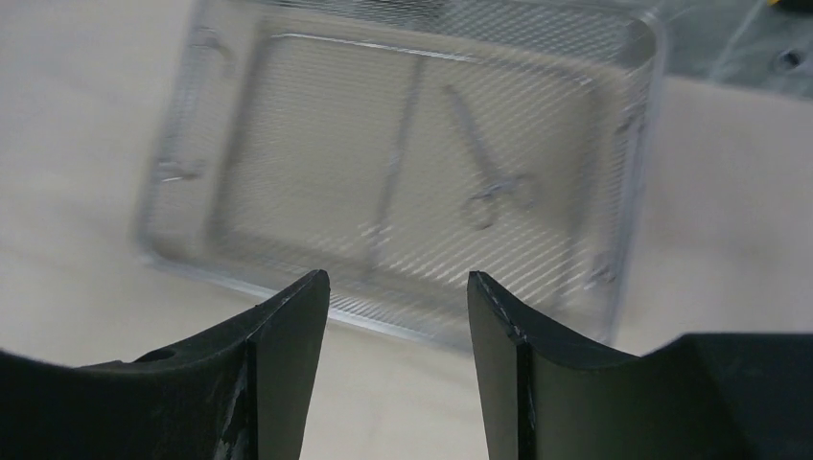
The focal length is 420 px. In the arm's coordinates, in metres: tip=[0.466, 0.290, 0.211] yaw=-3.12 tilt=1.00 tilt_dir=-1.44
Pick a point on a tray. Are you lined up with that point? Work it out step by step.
Tray: at (402, 146)
Where the gripper would land if it went straight down: (448, 278)
Gap right in the picture ≈ -0.039 m
Gap up in the picture ≈ 0.114 m
Picture right, in the arm's axes = (cos(yaw), sin(yaw)) = (cos(-3.12), sin(-3.12)) = (-1.000, -0.022)
Picture up, in the arm's axes = (-sin(yaw), cos(yaw)) = (0.022, -1.000)
Move = gap right × picture right + gap up × picture up = -0.039 × (-1.000, -0.022) + 0.114 × (0.022, -1.000) = (0.042, -0.113) m
Target = tip + move = (0.466, 0.290) + (0.042, -0.113) = (0.508, 0.177) m
Length of the move = √(0.042² + (-0.113)²) = 0.121 m
Lined up (within 0.02 m)? 0.121 ≥ 0.02, so no
